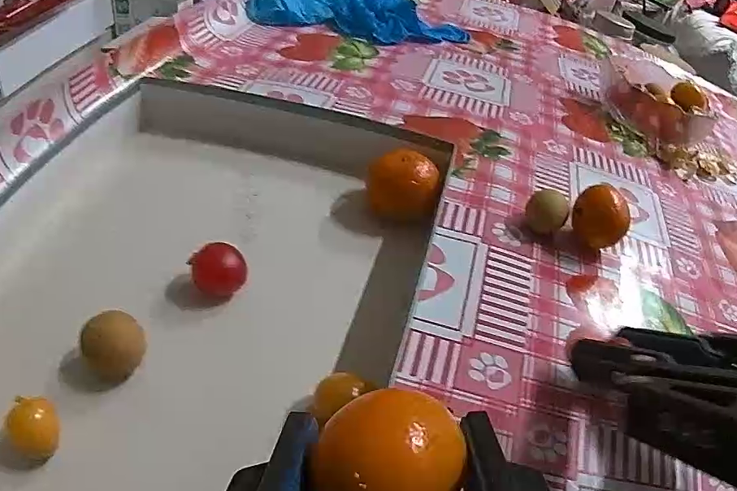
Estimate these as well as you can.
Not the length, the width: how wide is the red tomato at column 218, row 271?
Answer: 0.024 meters
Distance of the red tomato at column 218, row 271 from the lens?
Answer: 0.202 meters
